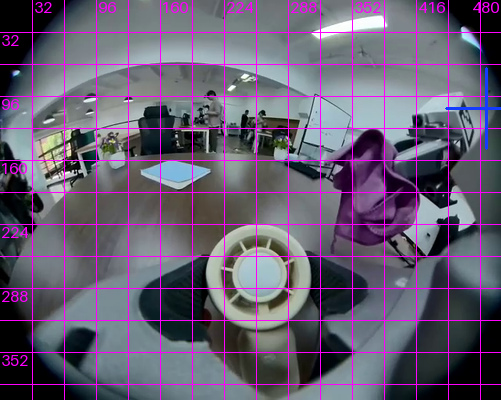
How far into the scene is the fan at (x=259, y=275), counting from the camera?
67 millimeters

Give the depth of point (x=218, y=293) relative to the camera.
57 millimeters

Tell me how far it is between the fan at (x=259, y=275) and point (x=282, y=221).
195 millimeters

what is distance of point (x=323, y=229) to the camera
245 millimeters

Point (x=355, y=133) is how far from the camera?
1965 millimeters

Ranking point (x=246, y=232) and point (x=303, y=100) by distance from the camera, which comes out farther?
point (x=303, y=100)

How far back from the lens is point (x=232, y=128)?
5421 millimeters

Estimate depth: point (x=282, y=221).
252 millimeters

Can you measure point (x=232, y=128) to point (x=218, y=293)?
6515 millimeters

